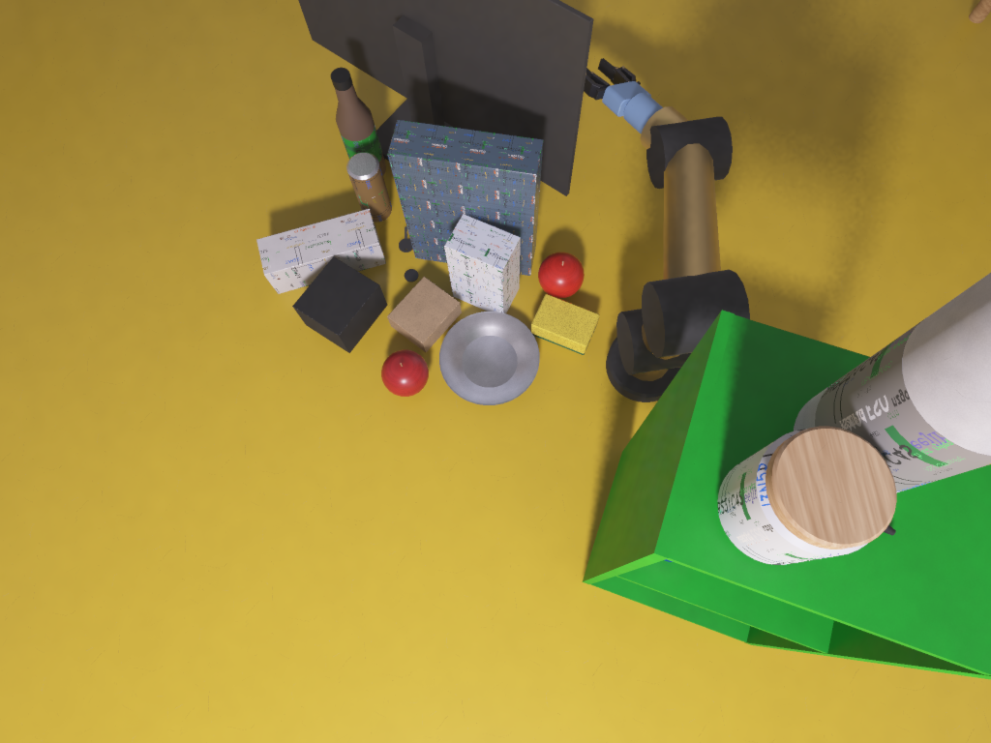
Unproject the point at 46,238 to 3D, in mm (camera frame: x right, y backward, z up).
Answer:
(-804, -1212, 238)

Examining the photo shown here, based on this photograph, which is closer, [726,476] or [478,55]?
[726,476]

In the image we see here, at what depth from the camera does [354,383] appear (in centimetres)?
110.8

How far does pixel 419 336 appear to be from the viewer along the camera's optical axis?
108.9 cm

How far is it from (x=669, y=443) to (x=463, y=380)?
538 millimetres

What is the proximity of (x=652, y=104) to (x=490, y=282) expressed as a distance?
1.234 ft

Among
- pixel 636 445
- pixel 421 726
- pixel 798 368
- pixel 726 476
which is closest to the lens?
pixel 726 476

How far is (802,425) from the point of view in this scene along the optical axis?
0.510m

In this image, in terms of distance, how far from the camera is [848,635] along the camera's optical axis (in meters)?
0.681

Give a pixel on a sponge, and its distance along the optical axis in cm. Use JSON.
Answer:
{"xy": [564, 324], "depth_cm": 109.2}

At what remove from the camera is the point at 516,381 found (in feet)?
3.586

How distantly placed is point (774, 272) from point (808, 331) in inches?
4.62

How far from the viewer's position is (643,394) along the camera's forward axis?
1.056 m

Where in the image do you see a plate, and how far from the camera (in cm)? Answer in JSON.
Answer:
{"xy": [489, 358], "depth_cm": 111.4}

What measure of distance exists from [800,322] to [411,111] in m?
0.749

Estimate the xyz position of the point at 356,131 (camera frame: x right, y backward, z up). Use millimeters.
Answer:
(-227, -1107, 393)

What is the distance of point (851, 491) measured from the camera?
0.401 m

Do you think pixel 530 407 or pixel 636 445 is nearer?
pixel 636 445

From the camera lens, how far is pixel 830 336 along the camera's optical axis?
3.669 ft
